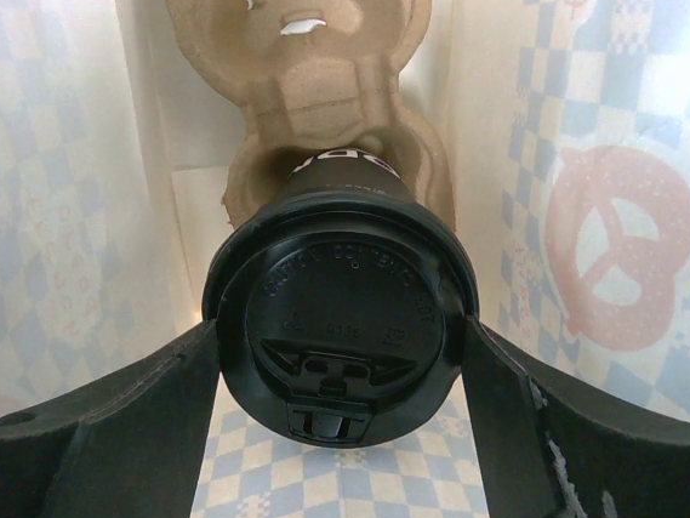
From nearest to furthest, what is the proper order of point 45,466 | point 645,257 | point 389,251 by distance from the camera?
point 45,466, point 645,257, point 389,251

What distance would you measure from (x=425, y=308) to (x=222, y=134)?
163 millimetres

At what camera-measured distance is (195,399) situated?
0.119 meters

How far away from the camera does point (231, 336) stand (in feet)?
0.470

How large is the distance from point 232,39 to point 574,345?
6.95 inches

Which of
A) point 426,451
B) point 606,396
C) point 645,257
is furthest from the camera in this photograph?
point 426,451

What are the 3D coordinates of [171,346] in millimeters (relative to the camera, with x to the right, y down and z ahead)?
(-43, 22, 117)

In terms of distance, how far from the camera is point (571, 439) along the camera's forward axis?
2.92 inches

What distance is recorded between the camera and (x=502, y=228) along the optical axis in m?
0.177

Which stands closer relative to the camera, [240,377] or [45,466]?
[45,466]

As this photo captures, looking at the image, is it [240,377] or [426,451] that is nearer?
[240,377]

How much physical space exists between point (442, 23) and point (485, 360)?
0.184 metres

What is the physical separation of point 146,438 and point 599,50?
13.8 cm

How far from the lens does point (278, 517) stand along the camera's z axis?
0.167 m

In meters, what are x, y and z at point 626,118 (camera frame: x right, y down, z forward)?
(0.066, -0.033, 0.111)

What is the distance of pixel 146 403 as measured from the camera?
90 millimetres

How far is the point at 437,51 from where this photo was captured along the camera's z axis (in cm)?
24.4

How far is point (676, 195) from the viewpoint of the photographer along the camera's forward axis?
9.9 centimetres

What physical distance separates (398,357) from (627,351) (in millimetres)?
62

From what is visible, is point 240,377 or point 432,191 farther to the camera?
point 432,191

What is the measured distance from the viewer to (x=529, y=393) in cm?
9.2

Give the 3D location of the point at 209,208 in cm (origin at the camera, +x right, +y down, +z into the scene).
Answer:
(-7.6, -2.8, 26.6)
